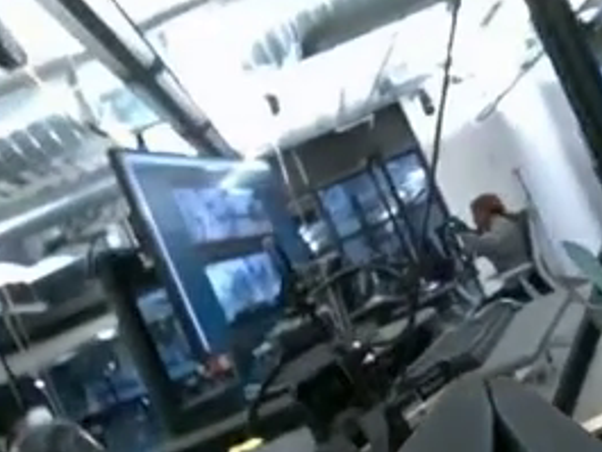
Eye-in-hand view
Need the closer of pixel (285, 89) and pixel (491, 412) to the camera.
It looks like pixel (491, 412) is nearer.

Depth to pixel (394, 173), please.
The camera is 4.95 metres from pixel (394, 173).

Of the two, pixel (146, 282) and pixel (276, 53), which one is farther back?
Pixel (276, 53) is further.

